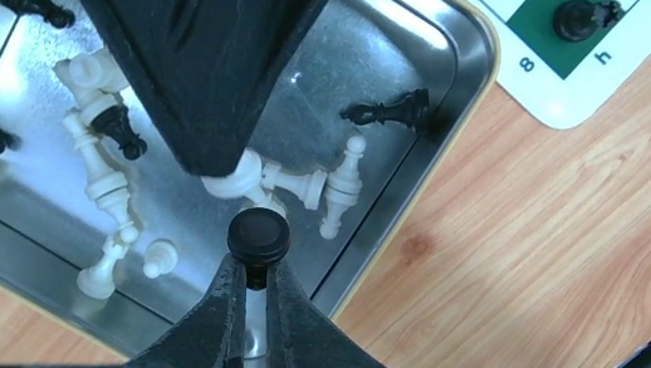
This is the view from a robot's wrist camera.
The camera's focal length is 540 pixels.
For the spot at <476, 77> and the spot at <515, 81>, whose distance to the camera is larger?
the spot at <515, 81>
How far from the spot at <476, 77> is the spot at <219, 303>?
14.6 cm
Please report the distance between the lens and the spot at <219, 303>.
10.2 cm
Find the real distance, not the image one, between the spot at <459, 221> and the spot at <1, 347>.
24.0 cm
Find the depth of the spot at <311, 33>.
24.1 cm
